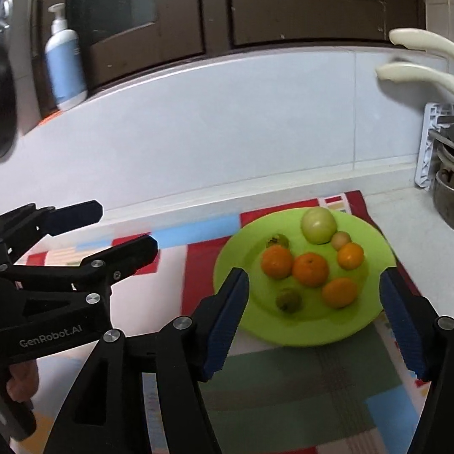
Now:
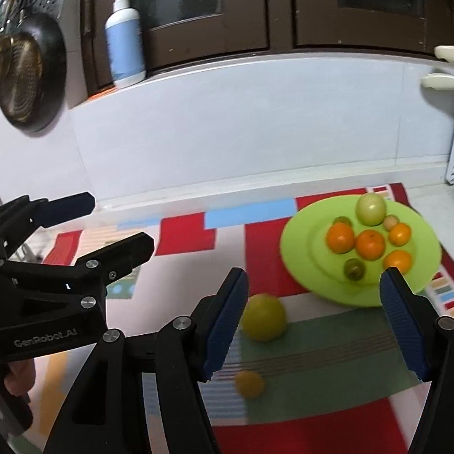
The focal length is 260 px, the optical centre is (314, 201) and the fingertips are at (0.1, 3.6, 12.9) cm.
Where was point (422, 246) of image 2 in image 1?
[374, 270]
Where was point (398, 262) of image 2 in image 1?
[343, 290]
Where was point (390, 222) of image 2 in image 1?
[339, 241]
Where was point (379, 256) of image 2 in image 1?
[321, 284]
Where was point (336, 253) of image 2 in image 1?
[272, 279]
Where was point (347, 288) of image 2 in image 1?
[280, 322]
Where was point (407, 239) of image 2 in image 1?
[358, 261]
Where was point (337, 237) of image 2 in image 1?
[271, 261]
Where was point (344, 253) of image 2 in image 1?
[281, 280]
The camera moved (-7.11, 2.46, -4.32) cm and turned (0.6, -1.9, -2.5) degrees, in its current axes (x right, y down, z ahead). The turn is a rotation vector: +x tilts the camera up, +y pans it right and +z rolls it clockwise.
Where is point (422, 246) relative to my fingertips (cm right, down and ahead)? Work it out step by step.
Match in image 1: (374, 270)
Lens distortion: too large to triangulate
Depth by eye ≈ 33.6 cm
Right of the camera ≈ 15.0 cm
Down from the camera ≈ 6.3 cm
Offset = (right, down, depth) - fingertips = (15.0, 6.3, 33.6) - (0.1, 3.6, 12.9) = (14.9, 2.7, 20.7) cm
Between the fingers? no
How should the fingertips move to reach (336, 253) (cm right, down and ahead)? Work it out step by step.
Match in image 1: (272, 279)
Lens distortion: small
Without the rotation = (272, 279) rotated by (-0.6, 1.9, 2.5) degrees = (277, 280)
Disparity in x = 277 - 336 = -59 px
Pixels from centre = 277 - 314 = -37 px
Depth = (focal length · move right - pixels from centre · move ahead) / disparity = (260 · (-7.11) - (-37) · (-4.32)) / (-59) = (-1848.6 - 159.84) / (-59) = -2008.44 / (-59) = 34.0 cm
Right of the camera ≈ 2.9 cm
Down from the camera ≈ 7.0 cm
Offset = (right, down, depth) - fingertips = (2.9, 7.0, 34.0) - (0.1, 3.6, 12.9) = (2.8, 3.4, 21.1) cm
Between the fingers? no
